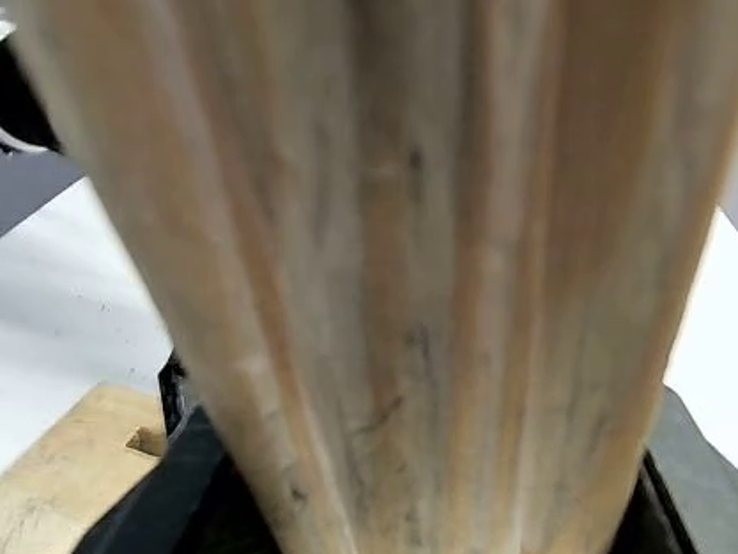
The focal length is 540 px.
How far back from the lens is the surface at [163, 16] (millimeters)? 40mm
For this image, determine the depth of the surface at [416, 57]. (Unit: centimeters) 4cm
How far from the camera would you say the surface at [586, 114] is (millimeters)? 38mm
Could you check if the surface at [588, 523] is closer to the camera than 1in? no
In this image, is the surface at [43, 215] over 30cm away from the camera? yes
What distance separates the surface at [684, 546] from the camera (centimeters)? 5cm
